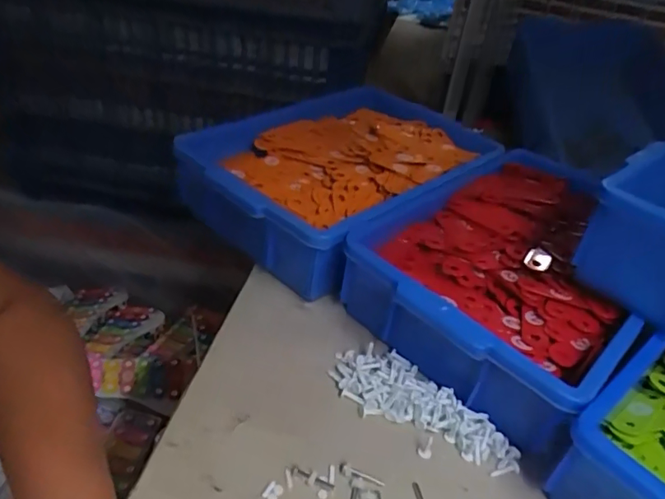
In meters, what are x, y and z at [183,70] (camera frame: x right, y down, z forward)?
(-0.277, -0.334, 0.942)

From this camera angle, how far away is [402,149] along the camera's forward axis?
2.078 feet

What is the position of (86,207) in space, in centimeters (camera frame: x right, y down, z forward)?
(-53.3, -9.0, 109.0)

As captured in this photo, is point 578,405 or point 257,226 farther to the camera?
point 257,226

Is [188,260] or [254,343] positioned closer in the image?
[254,343]

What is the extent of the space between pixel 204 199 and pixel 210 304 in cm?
56.9

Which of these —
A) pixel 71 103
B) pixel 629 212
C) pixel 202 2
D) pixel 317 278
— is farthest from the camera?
pixel 71 103

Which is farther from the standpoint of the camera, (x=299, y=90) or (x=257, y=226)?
(x=299, y=90)

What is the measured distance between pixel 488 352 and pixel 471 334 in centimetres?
1.9

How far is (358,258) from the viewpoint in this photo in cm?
46.0

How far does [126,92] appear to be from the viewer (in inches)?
40.43

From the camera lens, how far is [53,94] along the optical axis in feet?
3.485

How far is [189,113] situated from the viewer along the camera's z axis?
3.255ft

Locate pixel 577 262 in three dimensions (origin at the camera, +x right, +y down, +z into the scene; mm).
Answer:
(225, 12, 464)

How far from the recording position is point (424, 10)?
111.5 cm

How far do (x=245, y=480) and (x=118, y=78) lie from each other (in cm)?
90.0

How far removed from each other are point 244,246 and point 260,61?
469 mm

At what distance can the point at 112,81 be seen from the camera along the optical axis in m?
1.024

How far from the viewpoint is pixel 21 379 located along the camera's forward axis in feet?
1.100

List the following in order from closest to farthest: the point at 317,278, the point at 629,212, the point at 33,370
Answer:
the point at 33,370
the point at 629,212
the point at 317,278

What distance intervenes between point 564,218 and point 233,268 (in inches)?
27.35

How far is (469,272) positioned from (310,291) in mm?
168

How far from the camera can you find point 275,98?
0.940 meters
